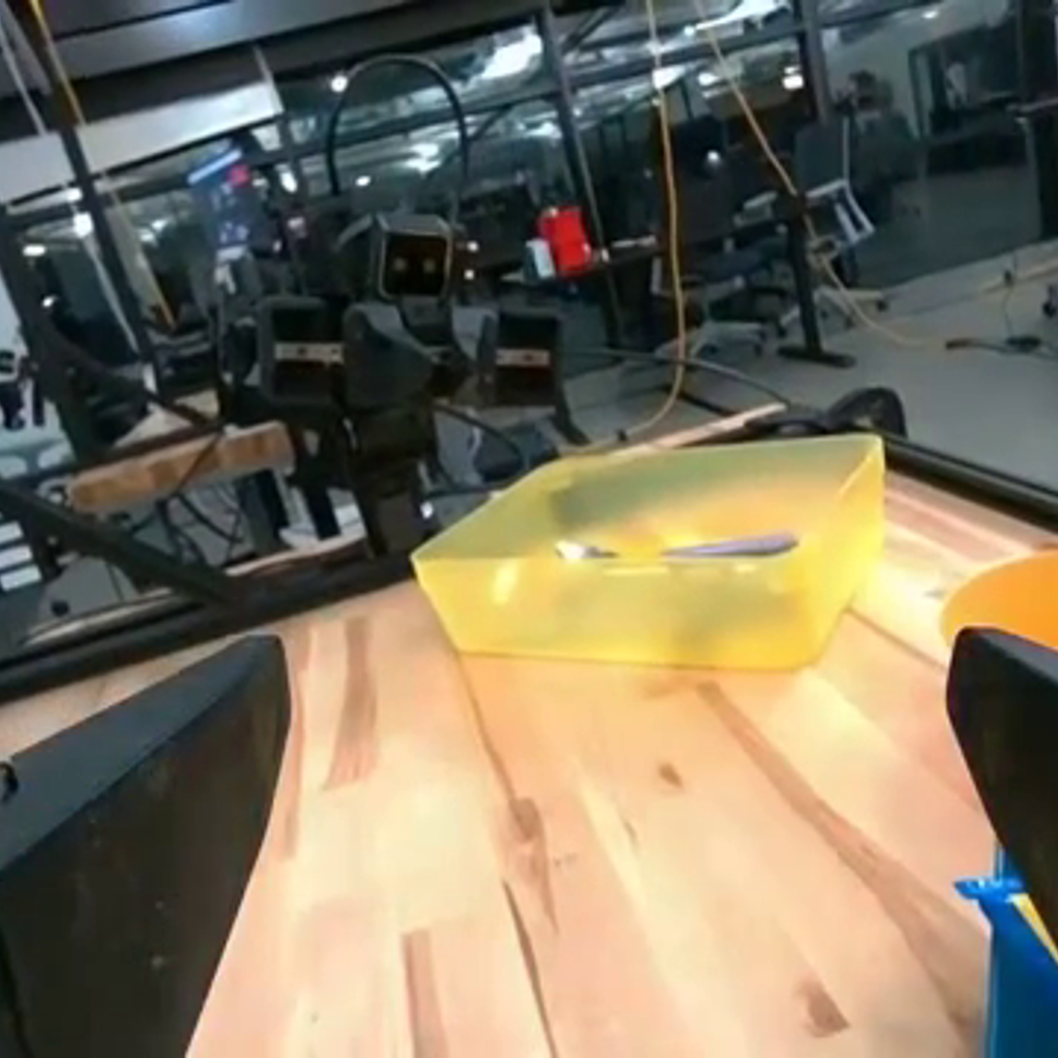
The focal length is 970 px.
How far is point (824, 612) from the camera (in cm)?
49.4
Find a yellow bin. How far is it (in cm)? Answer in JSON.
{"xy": [551, 577], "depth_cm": 53.6}
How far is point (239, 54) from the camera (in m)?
3.889
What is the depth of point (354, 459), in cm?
71.8
